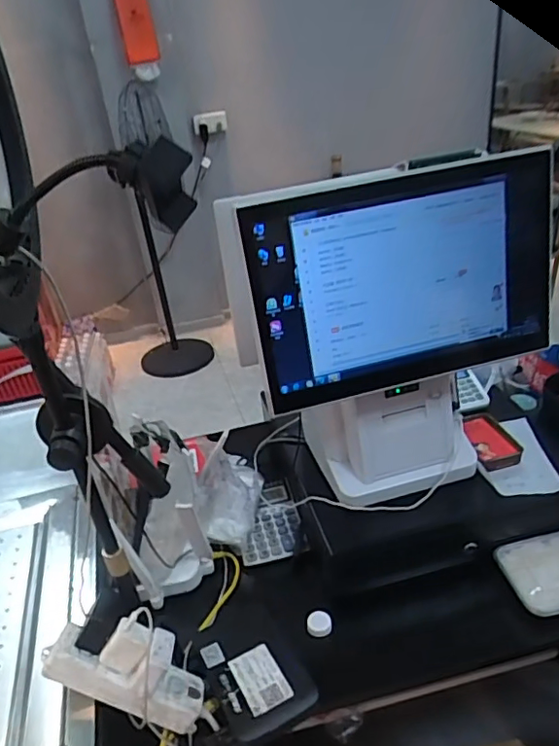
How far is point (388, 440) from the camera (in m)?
0.735
